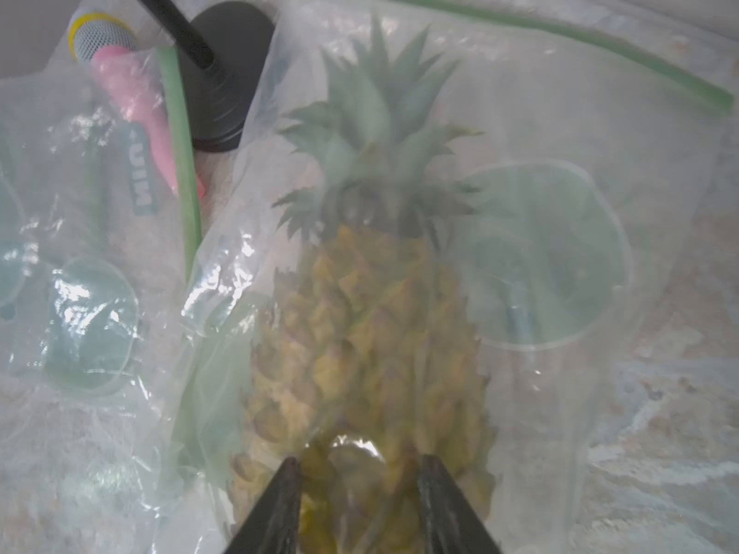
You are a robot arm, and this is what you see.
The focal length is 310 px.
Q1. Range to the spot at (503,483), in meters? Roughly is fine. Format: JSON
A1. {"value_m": 0.18}

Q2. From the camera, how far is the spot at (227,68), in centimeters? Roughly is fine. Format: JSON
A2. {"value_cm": 25}

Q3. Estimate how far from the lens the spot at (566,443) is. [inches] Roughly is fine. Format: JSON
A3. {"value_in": 7}

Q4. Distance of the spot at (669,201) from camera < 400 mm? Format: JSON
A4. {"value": true}

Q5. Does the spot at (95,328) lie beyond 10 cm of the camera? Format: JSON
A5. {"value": true}

